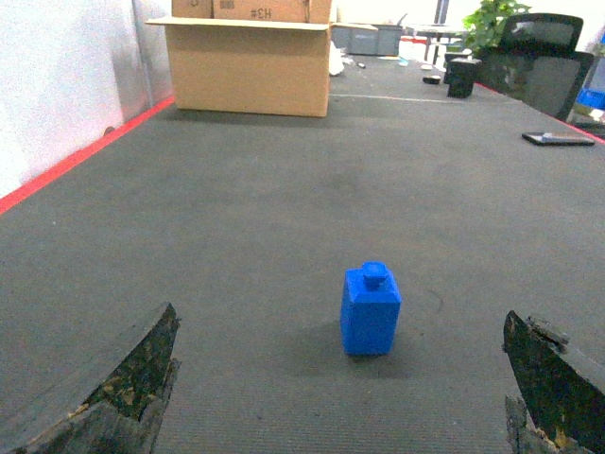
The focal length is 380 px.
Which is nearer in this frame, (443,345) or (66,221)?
(443,345)

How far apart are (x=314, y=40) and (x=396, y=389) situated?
3.134ft

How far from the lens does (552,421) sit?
0.268 ft

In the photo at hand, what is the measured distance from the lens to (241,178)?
2.387ft

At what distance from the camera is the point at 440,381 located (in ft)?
1.127

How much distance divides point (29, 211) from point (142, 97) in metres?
0.653

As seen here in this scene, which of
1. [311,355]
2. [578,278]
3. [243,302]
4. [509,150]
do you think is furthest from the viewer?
[509,150]

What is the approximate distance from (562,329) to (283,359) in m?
0.299

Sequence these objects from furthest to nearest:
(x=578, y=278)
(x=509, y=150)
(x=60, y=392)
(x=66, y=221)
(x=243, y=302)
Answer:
(x=509, y=150), (x=66, y=221), (x=578, y=278), (x=243, y=302), (x=60, y=392)

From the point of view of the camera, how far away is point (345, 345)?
0.361m

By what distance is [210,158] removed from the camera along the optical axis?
0.815m

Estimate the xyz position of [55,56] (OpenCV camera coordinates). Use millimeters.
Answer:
(-504, -357, 751)

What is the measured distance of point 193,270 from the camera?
0.472 m

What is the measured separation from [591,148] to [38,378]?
1235mm

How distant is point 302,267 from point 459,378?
0.220 m

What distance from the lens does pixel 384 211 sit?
62.9cm

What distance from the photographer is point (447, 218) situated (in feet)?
2.027

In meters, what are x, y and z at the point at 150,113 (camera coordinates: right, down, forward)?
(-0.465, -0.358, 1.109)

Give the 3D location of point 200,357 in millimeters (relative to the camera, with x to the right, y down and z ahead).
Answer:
(-103, 113, 357)

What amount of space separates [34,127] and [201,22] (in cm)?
46.7

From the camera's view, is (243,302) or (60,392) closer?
(60,392)

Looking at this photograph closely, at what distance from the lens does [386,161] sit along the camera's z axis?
2.753ft

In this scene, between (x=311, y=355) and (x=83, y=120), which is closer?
(x=311, y=355)
